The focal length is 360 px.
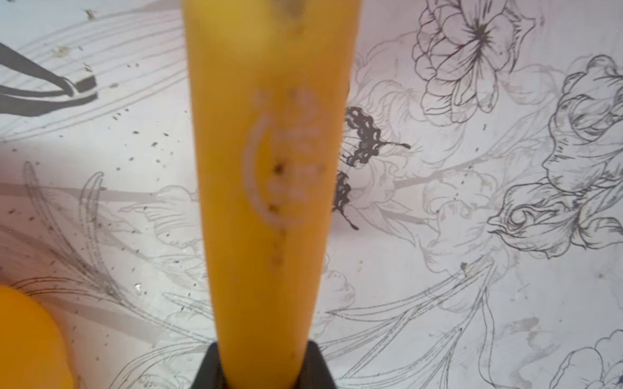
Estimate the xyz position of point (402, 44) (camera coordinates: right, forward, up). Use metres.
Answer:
(0.039, 0.161, 0.063)

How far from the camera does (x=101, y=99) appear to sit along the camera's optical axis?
0.139m

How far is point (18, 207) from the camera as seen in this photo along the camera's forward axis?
0.146 metres

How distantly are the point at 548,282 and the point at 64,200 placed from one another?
259 mm

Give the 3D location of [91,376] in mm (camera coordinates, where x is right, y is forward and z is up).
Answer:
(-117, 183, -89)

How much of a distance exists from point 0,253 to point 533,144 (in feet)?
0.860

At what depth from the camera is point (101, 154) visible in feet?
0.481

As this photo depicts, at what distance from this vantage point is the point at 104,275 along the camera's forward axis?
0.544ft

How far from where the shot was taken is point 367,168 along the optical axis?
178 millimetres

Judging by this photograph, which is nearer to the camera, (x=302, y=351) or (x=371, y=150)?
(x=302, y=351)

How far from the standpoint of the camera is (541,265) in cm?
22.2

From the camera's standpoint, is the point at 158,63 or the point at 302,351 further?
the point at 158,63

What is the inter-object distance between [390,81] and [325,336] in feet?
0.429

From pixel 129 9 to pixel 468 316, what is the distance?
22.8 cm

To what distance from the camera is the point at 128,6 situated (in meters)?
0.130

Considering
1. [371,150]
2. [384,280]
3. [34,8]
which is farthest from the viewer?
[384,280]

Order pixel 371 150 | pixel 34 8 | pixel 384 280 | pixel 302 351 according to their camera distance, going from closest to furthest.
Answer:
pixel 302 351 < pixel 34 8 < pixel 371 150 < pixel 384 280

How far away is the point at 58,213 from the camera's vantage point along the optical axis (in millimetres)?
151

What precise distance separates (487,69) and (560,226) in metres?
0.096

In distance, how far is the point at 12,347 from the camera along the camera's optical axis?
0.428ft

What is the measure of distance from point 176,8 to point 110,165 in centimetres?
7.0

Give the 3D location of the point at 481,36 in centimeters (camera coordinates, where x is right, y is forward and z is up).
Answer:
(7.5, 16.8, 6.7)

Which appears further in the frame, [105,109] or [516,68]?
[516,68]
